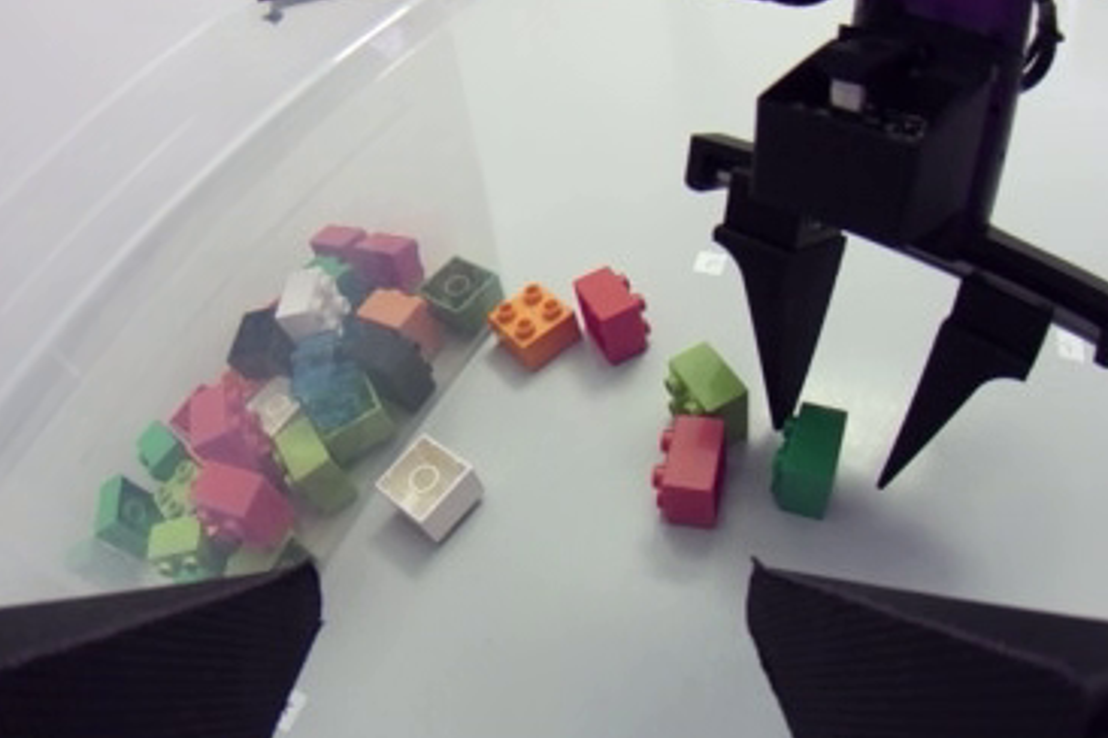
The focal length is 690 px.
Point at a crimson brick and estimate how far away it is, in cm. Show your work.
Pixel: (610, 316)
Edges: (601, 271), (626, 361)
Size in pixels = √((626 - 601)² + (361 - 271)²) = 93 px
Real size ≈ 4.3 cm
Distance from the camera = focal length · real size / size in pixels = 690 · 4.3 / 93 = 31.9 cm
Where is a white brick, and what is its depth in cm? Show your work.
Pixel: (431, 488)
Edges: (400, 458), (465, 517)
Size in pixels = √((465 - 400)² + (517 - 458)²) = 88 px
Real size ≈ 3.9 cm
Distance from the camera = focal length · real size / size in pixels = 690 · 3.9 / 88 = 30.6 cm
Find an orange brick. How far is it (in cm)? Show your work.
Pixel: (534, 325)
Edges: (503, 350), (566, 303)
Size in pixels = √((566 - 503)² + (350 - 303)²) = 79 px
Real size ≈ 3.7 cm
Distance from the camera = focal length · real size / size in pixels = 690 · 3.7 / 79 = 32.3 cm
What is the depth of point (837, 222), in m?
0.141
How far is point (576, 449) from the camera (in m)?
0.298
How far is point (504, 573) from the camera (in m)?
0.271
